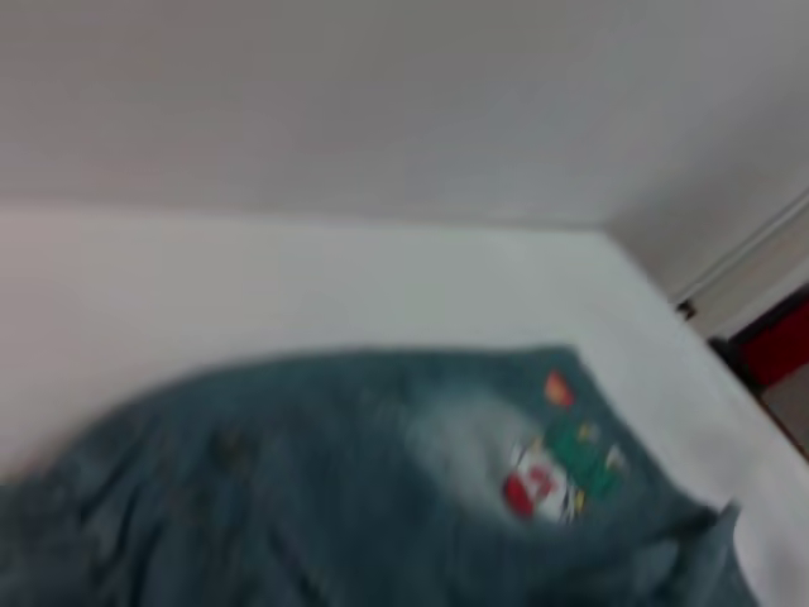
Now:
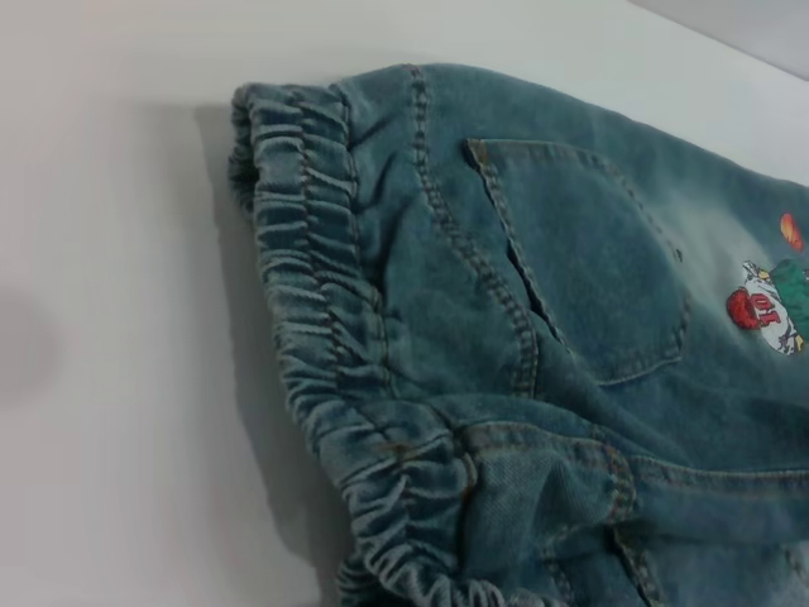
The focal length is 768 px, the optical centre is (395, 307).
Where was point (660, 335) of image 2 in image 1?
[436, 561]
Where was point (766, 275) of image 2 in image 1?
[539, 443]
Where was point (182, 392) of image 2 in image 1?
out of view
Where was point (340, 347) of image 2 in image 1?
out of view
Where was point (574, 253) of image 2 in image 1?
[341, 509]
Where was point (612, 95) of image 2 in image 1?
[365, 324]
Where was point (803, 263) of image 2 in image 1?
[574, 417]
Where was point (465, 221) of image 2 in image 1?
[222, 524]
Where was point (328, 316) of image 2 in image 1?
out of view
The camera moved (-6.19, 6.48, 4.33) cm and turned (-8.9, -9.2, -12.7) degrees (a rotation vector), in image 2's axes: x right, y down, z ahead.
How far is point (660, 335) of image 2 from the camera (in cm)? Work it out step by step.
Match in image 1: (436, 561)
Lens distortion: small
Corrected for the turn = (436, 561) rotated by (8.9, 9.2, 12.7) degrees = (514, 454)
Shift in x = 514 - 660 = -146 px
Pixels from centre = 514 - 395 = 119 px
Depth = (focal length * move right - pixels from centre * move ahead) / shift = (768 * (-6.19) - 119 * 4.33) / (-146) = (-4753.92 - 515.27) / (-146) = -5269.19 / (-146) = 36.1 cm
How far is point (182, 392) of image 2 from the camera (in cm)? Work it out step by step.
Match in image 1: out of view, so can't triangulate
Depth by eye ≈ 21.9 cm
